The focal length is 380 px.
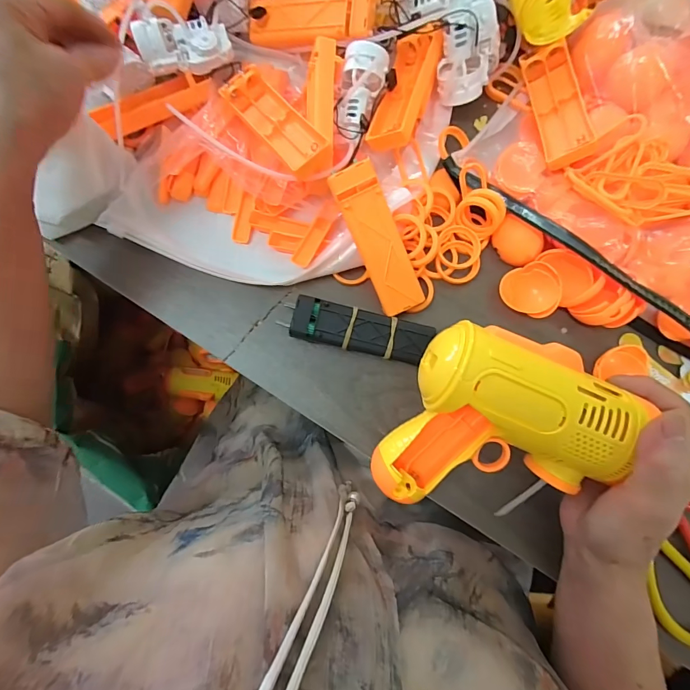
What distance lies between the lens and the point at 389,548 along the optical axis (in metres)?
0.249

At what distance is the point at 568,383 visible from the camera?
0.214m

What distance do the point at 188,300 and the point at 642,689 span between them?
1.303 feet

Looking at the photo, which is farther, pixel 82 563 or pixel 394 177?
pixel 394 177

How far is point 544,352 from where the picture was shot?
225mm

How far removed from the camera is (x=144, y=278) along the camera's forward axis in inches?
11.90

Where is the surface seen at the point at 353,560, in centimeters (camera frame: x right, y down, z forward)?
(0.4, 11.4, 20.1)

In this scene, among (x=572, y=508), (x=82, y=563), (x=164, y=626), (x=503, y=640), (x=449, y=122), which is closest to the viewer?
(x=164, y=626)

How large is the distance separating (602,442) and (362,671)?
6.54 inches

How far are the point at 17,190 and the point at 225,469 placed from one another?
0.809ft

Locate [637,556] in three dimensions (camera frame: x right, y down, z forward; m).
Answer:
(0.166, 0.120, 0.215)

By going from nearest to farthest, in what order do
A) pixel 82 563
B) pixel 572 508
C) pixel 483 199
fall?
pixel 82 563
pixel 572 508
pixel 483 199

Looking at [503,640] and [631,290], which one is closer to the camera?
[503,640]

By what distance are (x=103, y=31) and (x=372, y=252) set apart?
22.9 centimetres

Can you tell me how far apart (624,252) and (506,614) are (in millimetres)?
276

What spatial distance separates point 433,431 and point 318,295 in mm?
144

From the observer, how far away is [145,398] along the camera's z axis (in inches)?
28.65

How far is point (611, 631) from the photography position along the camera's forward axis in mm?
231

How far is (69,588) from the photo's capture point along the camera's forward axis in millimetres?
165

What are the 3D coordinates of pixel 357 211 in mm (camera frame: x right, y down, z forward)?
(9, -95, 268)

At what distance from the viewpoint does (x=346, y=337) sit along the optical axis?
0.285 meters

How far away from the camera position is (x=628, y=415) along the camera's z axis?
0.212 meters
